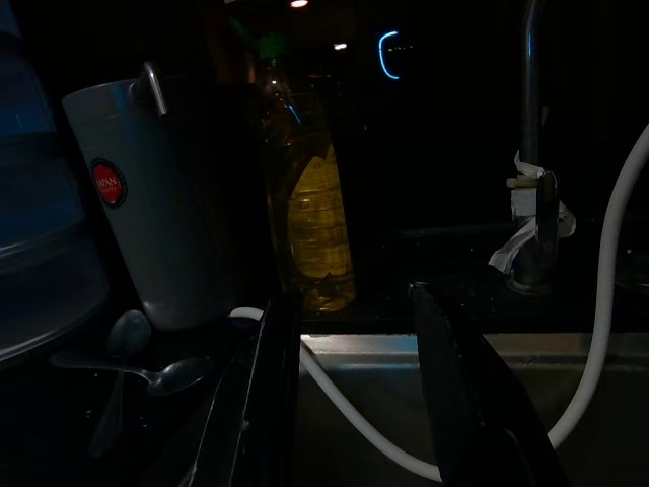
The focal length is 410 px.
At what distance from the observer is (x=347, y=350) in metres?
0.378

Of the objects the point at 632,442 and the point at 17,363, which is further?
the point at 17,363

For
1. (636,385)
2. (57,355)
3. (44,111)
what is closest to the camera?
(636,385)

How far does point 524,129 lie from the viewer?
0.333 m

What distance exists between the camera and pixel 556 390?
1.081 feet

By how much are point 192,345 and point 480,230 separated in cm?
30.7

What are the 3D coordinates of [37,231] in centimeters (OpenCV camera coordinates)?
(-30.1, 0.0, 42.8)

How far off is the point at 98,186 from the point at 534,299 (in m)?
0.411

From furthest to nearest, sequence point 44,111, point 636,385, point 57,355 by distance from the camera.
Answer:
point 44,111 → point 57,355 → point 636,385

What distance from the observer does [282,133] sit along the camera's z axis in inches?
14.88

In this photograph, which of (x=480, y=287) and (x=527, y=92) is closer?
(x=527, y=92)

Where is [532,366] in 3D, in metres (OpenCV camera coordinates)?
(0.171, 0.110, 0.334)

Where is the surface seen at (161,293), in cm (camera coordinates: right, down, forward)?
(-16.0, 6.1, 40.3)

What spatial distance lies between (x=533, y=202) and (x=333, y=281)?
0.641ft

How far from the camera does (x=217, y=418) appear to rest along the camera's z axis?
0.219 feet

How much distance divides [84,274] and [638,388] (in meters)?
0.578

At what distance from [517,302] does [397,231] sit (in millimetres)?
140

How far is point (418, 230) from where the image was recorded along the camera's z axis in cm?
44.1

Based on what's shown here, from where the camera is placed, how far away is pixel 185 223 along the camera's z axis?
38.7 centimetres

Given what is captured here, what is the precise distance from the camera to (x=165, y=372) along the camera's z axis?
13.13 inches

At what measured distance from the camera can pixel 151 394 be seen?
1.041 feet

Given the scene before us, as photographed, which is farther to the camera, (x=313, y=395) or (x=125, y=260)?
(x=125, y=260)

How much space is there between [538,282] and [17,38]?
57.0 cm
